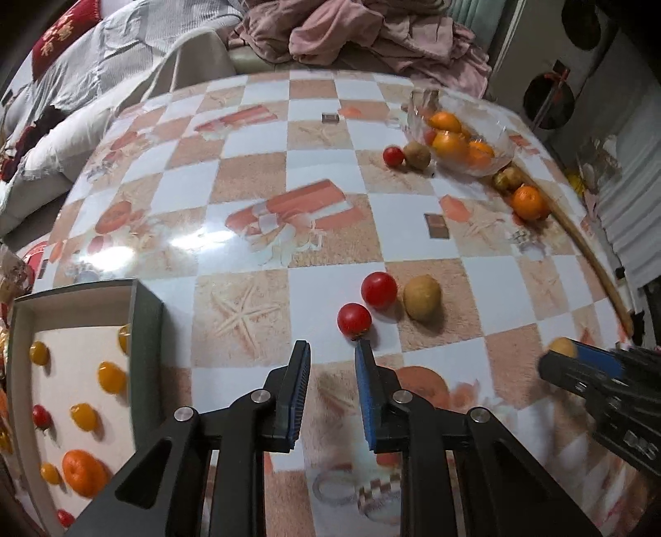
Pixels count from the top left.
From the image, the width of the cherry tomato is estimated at 0.8 inches.
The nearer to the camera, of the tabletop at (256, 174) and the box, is the box.
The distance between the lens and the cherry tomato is 5.5 inches.
